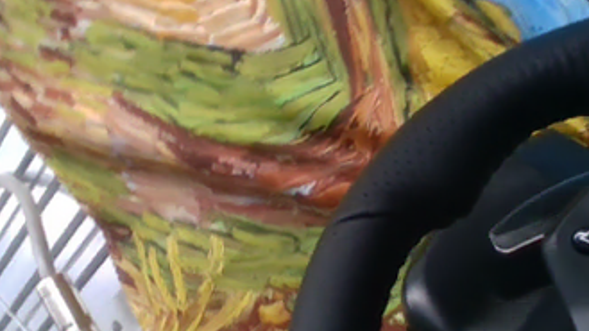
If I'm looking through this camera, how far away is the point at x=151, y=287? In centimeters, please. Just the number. 67.7
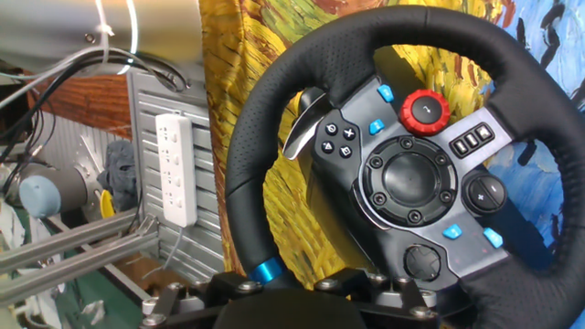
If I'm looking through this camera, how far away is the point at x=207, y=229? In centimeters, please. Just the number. 77.3
